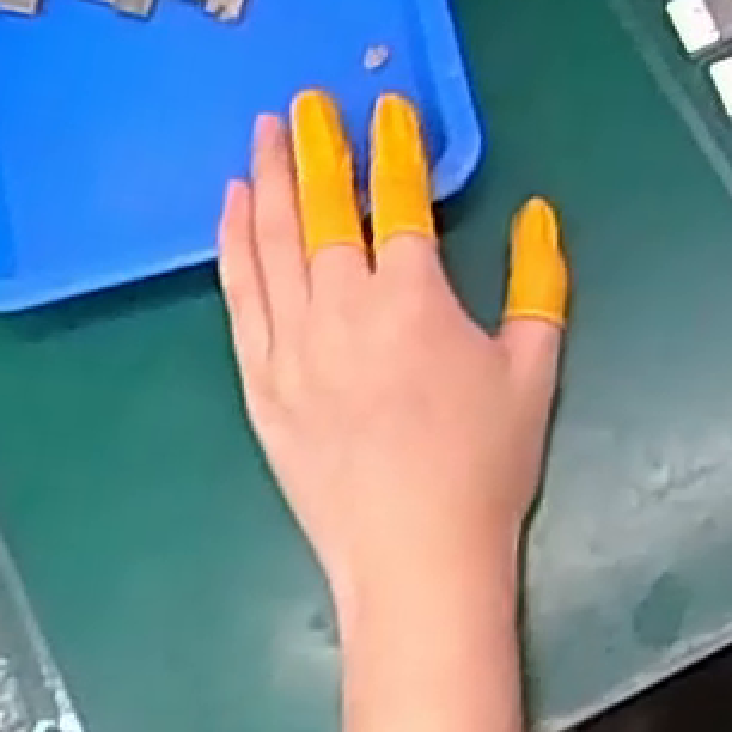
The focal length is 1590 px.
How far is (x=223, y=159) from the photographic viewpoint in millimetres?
535

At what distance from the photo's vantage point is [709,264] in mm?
506

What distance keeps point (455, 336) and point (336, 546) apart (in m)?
0.071

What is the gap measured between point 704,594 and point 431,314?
11.6 cm

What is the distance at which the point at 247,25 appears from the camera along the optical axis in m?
0.547

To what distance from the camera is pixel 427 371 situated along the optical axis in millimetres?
465

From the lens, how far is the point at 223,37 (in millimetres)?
547

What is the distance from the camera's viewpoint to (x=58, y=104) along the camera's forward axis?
54.7 cm

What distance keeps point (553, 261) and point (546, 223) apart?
0.014 meters

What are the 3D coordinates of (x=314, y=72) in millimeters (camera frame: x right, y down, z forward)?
(-17, -99, 541)

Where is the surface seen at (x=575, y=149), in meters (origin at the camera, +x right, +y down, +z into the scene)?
(0.072, -0.074, 0.539)

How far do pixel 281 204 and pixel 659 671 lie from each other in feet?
0.586

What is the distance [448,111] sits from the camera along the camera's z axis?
19.78 inches

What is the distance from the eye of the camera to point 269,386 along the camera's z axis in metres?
0.476

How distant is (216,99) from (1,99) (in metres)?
0.072

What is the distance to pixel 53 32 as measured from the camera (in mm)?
557

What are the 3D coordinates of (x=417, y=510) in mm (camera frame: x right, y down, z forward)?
(15, 40, 451)

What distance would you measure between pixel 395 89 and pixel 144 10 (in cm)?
9.4
